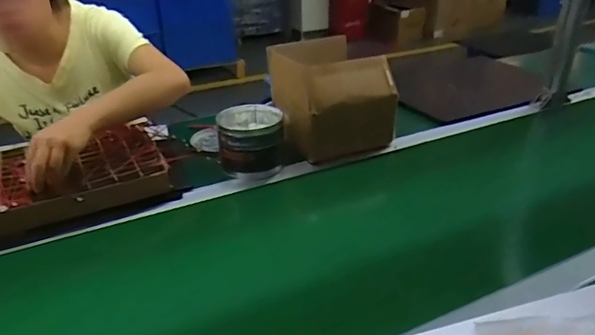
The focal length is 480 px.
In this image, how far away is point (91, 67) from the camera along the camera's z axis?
3.481ft

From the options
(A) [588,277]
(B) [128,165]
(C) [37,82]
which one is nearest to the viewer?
(A) [588,277]

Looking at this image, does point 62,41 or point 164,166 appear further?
point 62,41

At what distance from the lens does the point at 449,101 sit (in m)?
1.590

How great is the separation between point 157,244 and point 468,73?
104.3 cm

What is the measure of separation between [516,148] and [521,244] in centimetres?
36.2

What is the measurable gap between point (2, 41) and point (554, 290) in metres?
1.132

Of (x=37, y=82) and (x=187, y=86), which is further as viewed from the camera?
(x=37, y=82)

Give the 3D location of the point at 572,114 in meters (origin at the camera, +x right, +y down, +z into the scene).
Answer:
(0.758, -0.145, 1.334)

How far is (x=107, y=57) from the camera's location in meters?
1.054

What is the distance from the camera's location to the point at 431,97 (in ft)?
5.372

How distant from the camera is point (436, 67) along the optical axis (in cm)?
156.4

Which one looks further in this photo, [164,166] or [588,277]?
[164,166]

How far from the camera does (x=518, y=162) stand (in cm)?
143.5

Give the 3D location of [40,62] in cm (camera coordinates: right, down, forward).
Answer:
(-54.8, -22.4, 102.9)

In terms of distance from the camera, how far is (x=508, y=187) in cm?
152.0

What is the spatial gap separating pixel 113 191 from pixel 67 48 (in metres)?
0.429

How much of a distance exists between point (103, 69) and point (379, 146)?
0.627m

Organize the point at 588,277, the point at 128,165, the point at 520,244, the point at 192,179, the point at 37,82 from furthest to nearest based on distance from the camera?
the point at 520,244 → the point at 37,82 → the point at 192,179 → the point at 128,165 → the point at 588,277

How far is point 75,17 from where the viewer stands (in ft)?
3.425

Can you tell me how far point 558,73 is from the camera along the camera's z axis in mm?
1129

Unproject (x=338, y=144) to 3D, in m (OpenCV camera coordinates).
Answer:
(0.084, -0.048, 0.992)

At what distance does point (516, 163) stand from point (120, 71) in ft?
3.700
